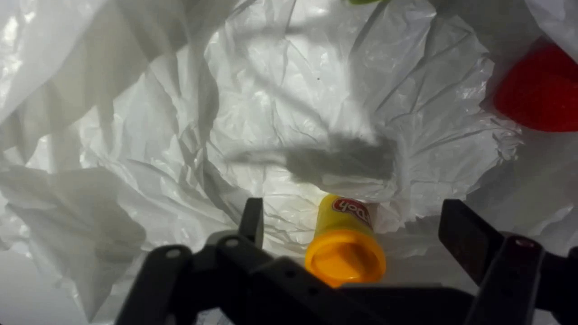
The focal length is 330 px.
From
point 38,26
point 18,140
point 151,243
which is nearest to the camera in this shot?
point 38,26

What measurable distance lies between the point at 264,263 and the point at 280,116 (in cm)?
13.7

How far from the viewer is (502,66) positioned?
18.3cm

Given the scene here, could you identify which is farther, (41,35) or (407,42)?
(407,42)

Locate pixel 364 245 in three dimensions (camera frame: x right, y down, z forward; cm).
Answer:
(4.7, 5.1, 20.9)

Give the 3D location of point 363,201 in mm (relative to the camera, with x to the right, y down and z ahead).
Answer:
(54, 27, 241)

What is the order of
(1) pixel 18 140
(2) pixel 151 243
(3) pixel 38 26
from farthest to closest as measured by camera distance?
(2) pixel 151 243, (1) pixel 18 140, (3) pixel 38 26

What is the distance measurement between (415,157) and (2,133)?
0.767ft

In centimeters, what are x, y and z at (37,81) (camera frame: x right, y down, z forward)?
(-10.1, -3.3, 13.3)

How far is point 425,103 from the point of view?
0.665 ft

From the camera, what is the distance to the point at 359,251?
0.213 metres

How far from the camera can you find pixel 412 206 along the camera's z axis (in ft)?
0.792

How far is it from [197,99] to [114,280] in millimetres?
116

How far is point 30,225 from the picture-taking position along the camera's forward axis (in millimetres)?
162

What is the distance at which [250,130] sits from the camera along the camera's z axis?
229mm

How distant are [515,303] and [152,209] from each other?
0.195 metres

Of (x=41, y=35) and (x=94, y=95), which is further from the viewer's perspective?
(x=94, y=95)

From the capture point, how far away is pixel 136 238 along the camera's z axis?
8.34 inches

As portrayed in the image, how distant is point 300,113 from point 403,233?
0.397 ft

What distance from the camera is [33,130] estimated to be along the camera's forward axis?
0.174m

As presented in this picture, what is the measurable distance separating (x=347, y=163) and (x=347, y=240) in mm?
52

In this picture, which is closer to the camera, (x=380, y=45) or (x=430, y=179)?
(x=380, y=45)

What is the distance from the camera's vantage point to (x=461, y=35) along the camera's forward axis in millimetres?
180
